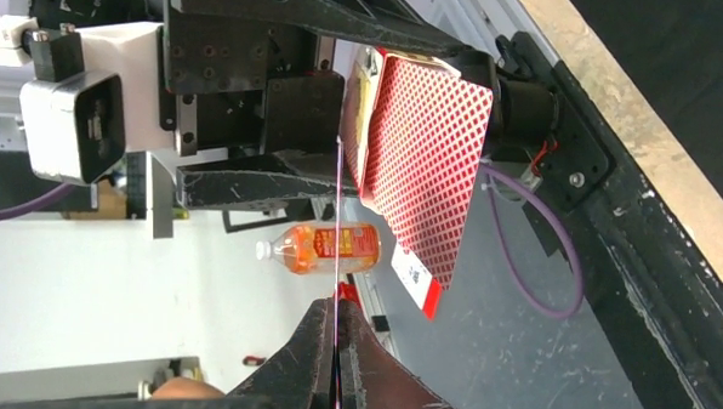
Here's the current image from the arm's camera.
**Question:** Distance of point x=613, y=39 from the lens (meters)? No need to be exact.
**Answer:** 0.48 m.

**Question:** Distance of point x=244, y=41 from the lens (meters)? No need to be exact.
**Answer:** 0.25 m.

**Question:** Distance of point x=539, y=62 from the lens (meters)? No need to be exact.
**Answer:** 0.55 m.

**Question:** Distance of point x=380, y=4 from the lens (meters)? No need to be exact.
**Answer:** 0.26 m.

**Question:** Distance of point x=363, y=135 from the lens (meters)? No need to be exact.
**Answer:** 0.24 m.

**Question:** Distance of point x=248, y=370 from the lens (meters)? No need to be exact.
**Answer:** 2.53 m.

